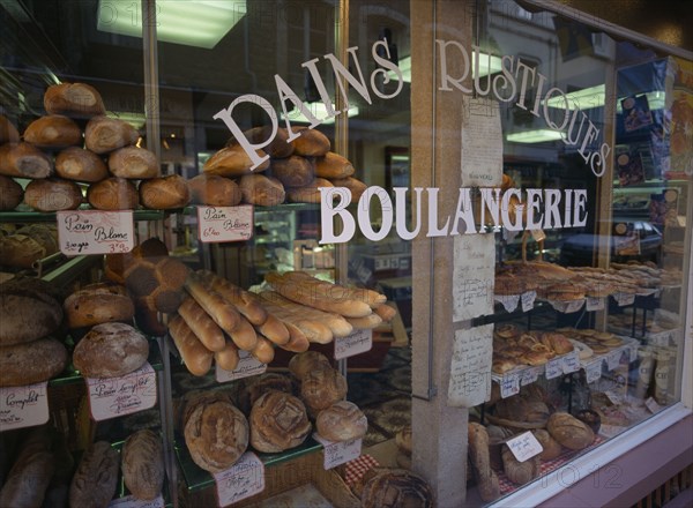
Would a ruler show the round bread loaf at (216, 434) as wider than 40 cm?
no
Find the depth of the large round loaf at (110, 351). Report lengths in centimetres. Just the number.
139
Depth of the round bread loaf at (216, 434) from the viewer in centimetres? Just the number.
159
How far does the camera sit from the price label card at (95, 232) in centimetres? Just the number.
136
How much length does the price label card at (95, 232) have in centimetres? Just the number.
19
